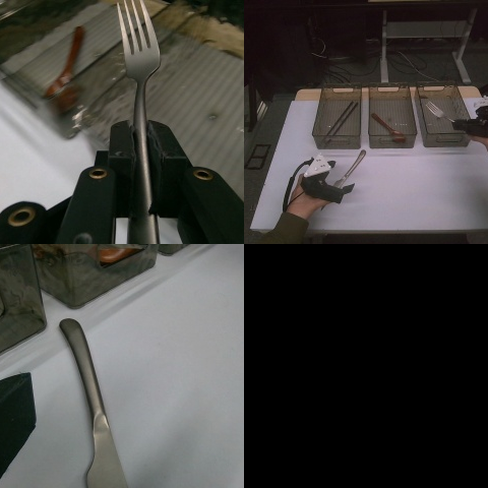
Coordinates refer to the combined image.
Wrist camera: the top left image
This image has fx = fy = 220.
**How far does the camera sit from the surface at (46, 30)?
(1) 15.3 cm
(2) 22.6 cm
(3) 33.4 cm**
3

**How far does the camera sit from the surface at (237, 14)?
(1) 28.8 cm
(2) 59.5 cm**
1

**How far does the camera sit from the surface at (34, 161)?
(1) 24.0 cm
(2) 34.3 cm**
1

